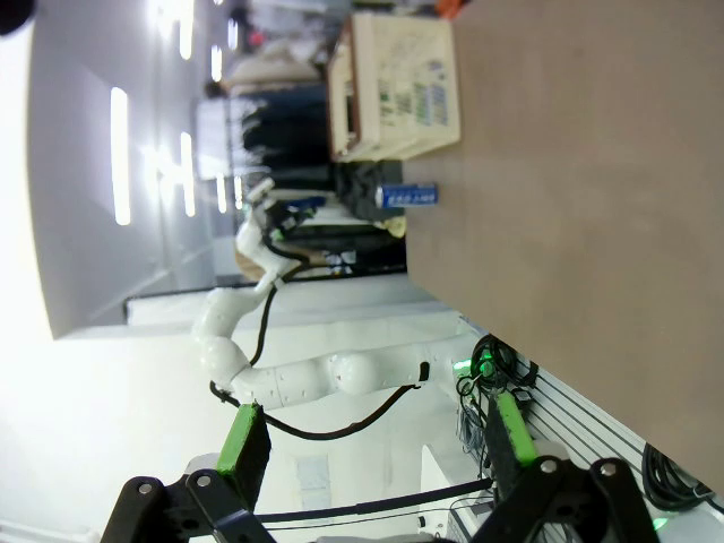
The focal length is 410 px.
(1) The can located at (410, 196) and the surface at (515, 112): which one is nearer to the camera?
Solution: It looks like the surface at (515, 112) is nearer.
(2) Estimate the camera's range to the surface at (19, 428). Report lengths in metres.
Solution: The surface at (19, 428) sits about 1.521 m away.
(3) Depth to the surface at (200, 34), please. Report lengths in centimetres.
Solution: Approximately 257.1 cm.
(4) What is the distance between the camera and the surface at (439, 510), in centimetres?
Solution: The depth is 104.3 cm.
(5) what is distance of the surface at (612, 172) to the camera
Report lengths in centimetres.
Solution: 38.0 cm or so.
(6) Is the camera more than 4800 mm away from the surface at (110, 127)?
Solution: no
